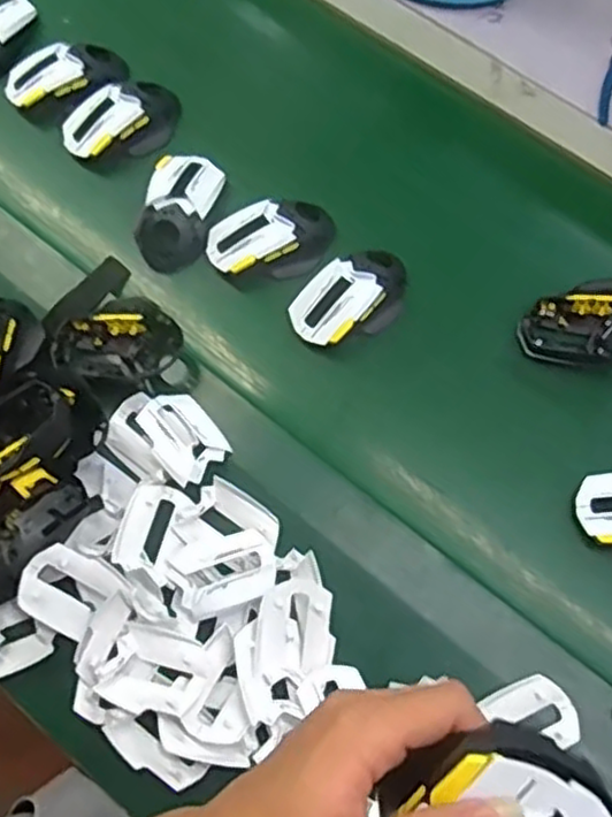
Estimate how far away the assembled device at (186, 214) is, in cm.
73.5
